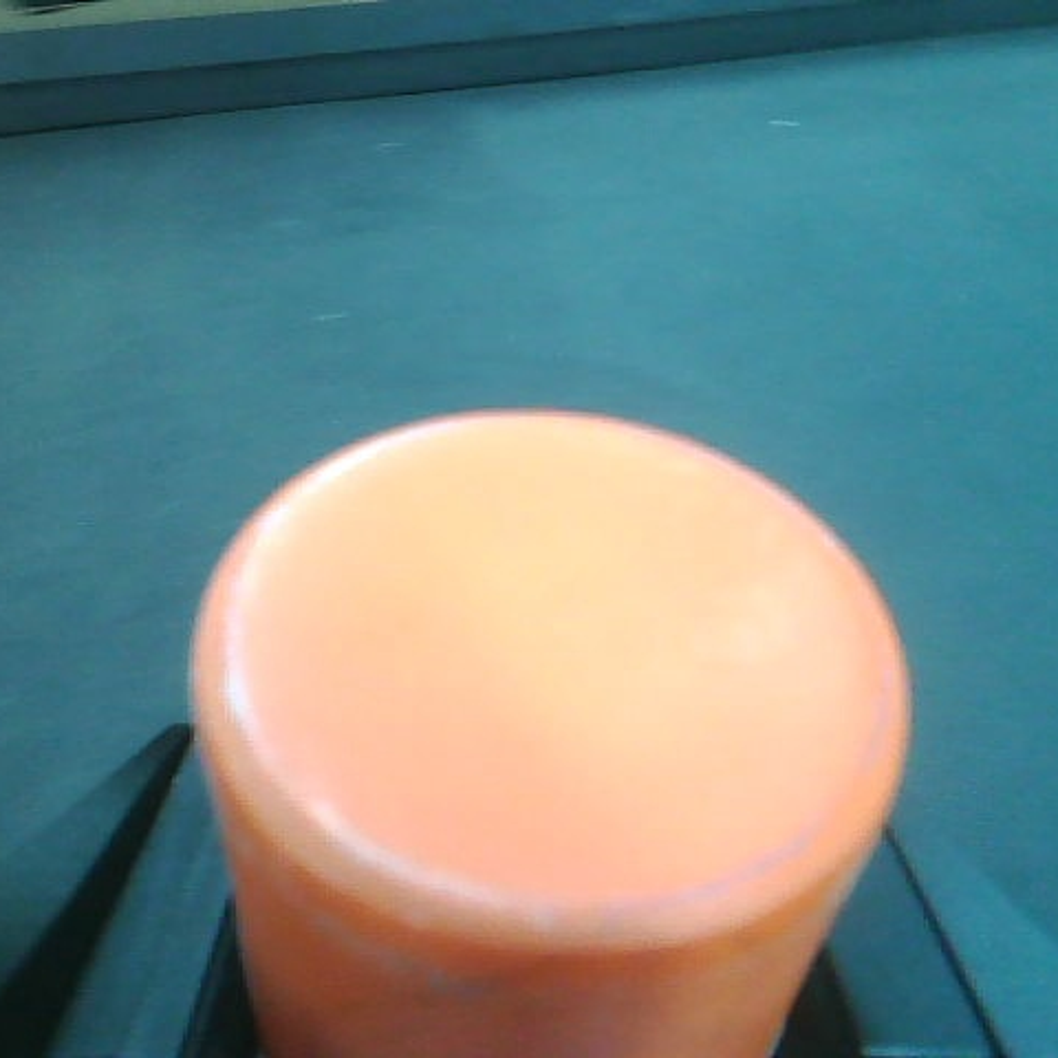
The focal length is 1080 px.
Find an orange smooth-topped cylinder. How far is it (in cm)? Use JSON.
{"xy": [554, 695], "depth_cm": 7.7}
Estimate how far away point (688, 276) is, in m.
0.727
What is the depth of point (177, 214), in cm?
77.4
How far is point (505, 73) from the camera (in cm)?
91.9
